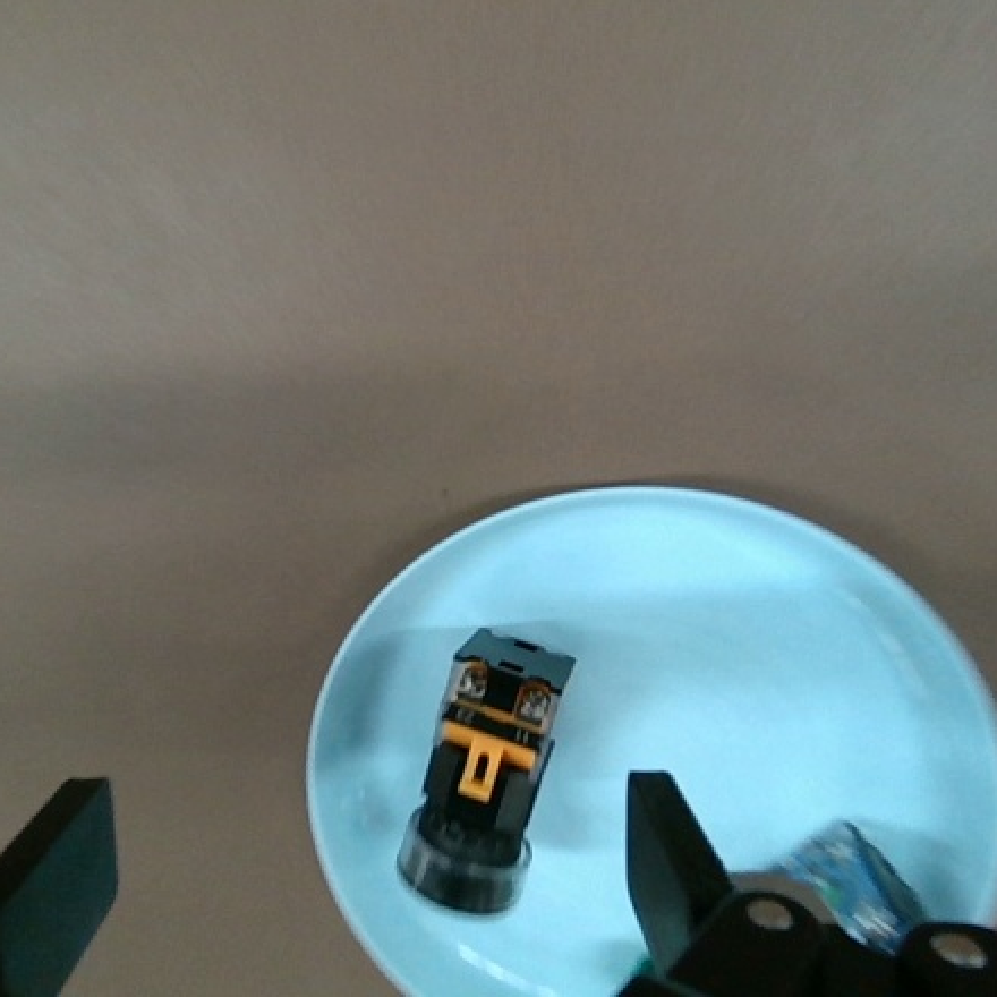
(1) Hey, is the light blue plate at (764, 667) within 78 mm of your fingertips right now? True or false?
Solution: False.
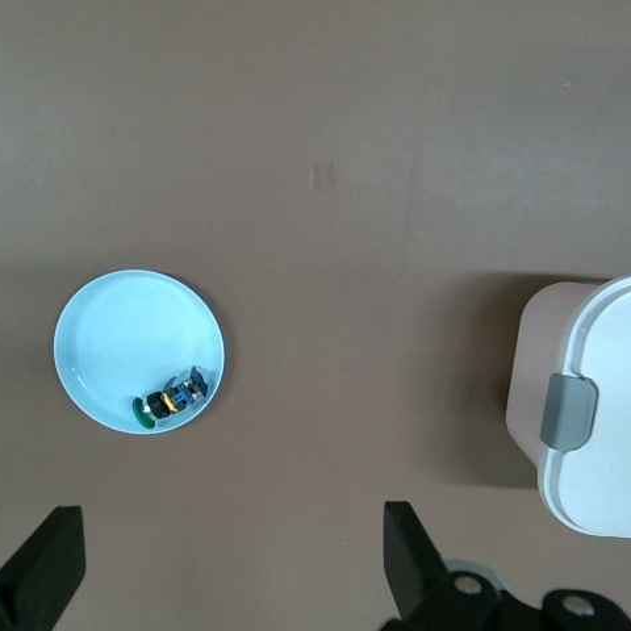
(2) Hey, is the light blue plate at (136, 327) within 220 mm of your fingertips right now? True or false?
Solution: False.
